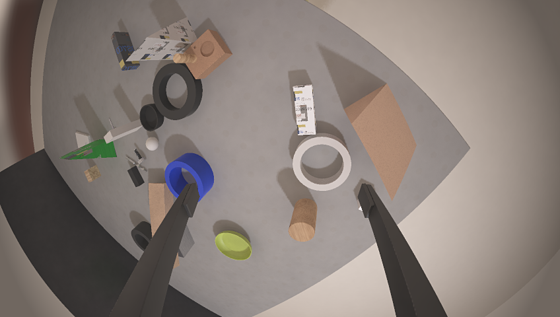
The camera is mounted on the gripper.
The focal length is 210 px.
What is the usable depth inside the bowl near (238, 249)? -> 0.02 meters
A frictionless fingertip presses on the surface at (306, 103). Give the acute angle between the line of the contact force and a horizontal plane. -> 90°
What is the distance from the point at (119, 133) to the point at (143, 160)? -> 0.11 meters
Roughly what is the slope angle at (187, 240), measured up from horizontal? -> 90°
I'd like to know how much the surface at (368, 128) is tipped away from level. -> 52°
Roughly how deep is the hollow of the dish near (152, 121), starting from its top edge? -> 0.02 meters
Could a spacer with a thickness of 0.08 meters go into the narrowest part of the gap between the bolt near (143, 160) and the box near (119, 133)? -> No
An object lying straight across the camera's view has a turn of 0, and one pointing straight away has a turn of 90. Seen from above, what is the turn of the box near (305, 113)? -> 83°
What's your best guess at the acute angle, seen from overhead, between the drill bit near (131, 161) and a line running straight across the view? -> 23°
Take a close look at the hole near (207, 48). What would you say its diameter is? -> 0.03 meters
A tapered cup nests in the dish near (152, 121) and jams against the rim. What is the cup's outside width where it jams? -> 0.06 meters
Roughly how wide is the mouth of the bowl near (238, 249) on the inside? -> 0.10 meters
